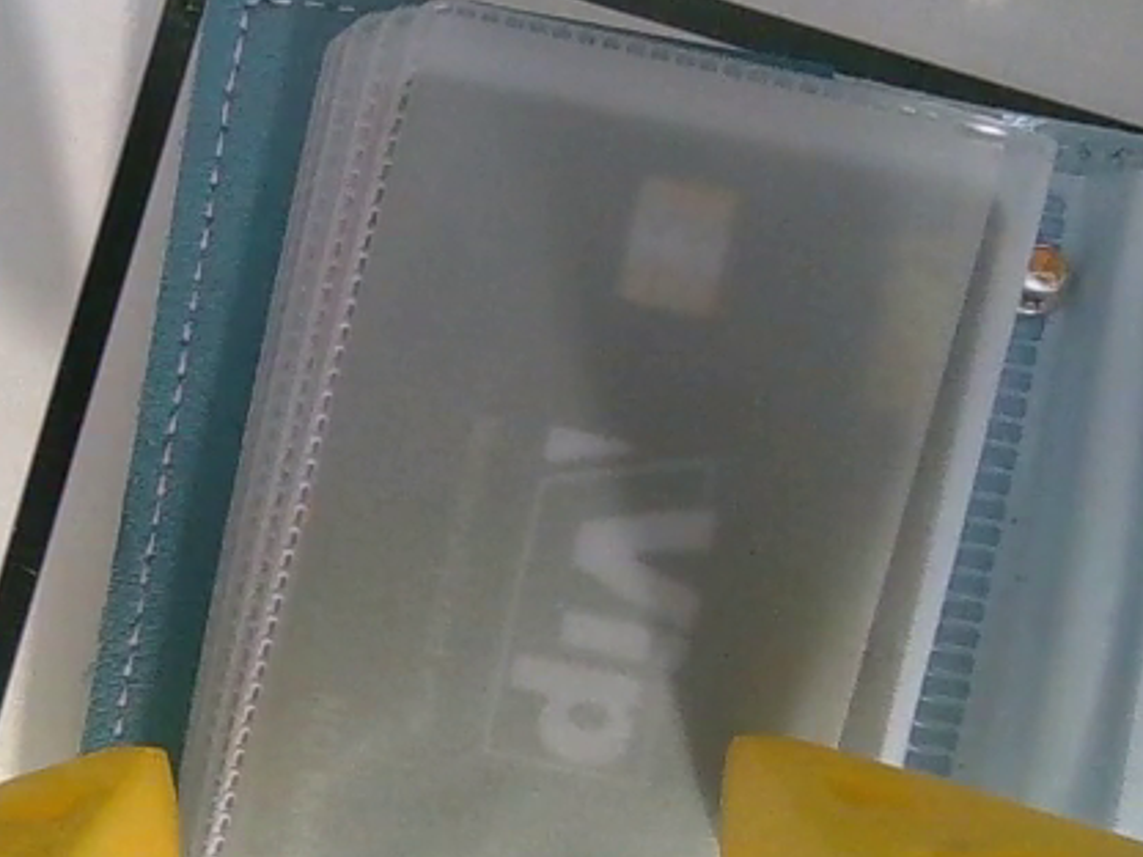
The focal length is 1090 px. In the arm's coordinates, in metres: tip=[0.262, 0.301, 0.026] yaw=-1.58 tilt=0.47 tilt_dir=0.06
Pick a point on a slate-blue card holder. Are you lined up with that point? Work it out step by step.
Slate-blue card holder: pixel (193, 363)
Spot straight below the gripper: (445, 777)
Offset right in the picture ≈ -0.023 m
Offset up in the picture ≈ 0.039 m
Picture right, in the arm's axes = (cos(yaw), sin(yaw)) = (cos(-1.58), sin(-1.58)) = (-0.009, -1.000)
Picture up, in the arm's axes = (-sin(yaw), cos(yaw)) = (1.000, -0.009)
Move = offset right · picture right + offset up · picture up = -0.023 · (-0.009, -1.000) + 0.039 · (1.000, -0.009) = (0.039, 0.023) m
Goal = tip + move = (0.262, 0.301) + (0.039, 0.023) = (0.301, 0.324) m
Length of the move = √(0.039² + 0.023²) = 0.045 m
Lined up (within 0.02 m)? 0.045 ≥ 0.02, so no
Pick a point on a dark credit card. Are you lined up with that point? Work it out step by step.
Dark credit card: pixel (641, 558)
Spot straight below the gripper: (445, 777)
Offset right in the picture ≈ 0.018 m
Offset up in the picture ≈ 0.020 m
Picture right, in the arm's axes = (cos(yaw), sin(yaw)) = (cos(-1.58), sin(-1.58)) = (-0.009, -1.000)
Picture up, in the arm's axes = (-sin(yaw), cos(yaw)) = (1.000, -0.009)
Move = offset right · picture right + offset up · picture up = 0.018 · (-0.009, -1.000) + 0.020 · (1.000, -0.009) = (0.020, -0.018) m
Goal = tip + move = (0.262, 0.301) + (0.020, -0.018) = (0.282, 0.283) m
Length of the move = √(0.020² + (-0.018)²) = 0.027 m
Lined up (within 0.02 m)? 0.027 ≥ 0.02, so no
